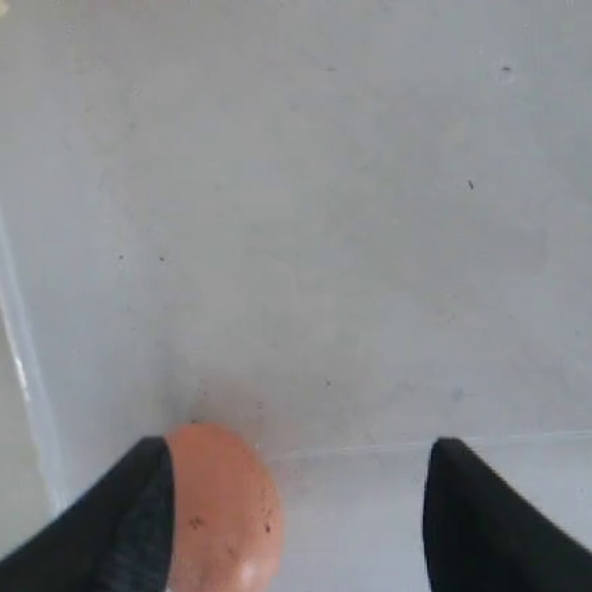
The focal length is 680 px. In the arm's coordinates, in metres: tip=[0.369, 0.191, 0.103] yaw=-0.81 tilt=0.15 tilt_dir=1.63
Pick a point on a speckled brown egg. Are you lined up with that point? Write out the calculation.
Speckled brown egg: at (228, 516)
Spot straight below the gripper: (334, 322)
Gap right in the image ≈ -0.027 m
Gap up in the image ≈ -0.047 m
Image right, in the arm's axes = (cos(yaw), sin(yaw)) = (cos(-0.81), sin(-0.81)) = (0.689, -0.724)
Image up, in the arm's axes = (-sin(yaw), cos(yaw)) = (0.724, 0.689)
Move = gap right × image right + gap up × image up = -0.027 × (0.689, -0.724) + (-0.047) × (0.724, 0.689) = (-0.053, -0.013) m
New position = tip + move = (0.369, 0.191) + (-0.053, -0.013) = (0.316, 0.178) m
Distance to move = √((-0.053)² + (-0.013)²) = 0.055 m
Lined up (within 0.02 m)? 0.055 ≥ 0.02, so no
